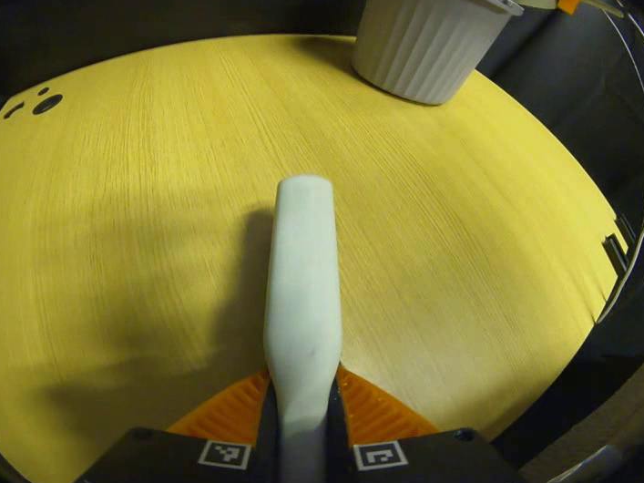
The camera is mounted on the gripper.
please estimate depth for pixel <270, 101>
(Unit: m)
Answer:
0.284 m.
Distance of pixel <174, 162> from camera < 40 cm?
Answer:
Yes.
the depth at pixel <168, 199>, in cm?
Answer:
19.8 cm.
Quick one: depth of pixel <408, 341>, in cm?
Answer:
18.6 cm.
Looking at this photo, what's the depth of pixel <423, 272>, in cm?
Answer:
21.6 cm.
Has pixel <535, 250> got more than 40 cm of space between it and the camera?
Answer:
No.
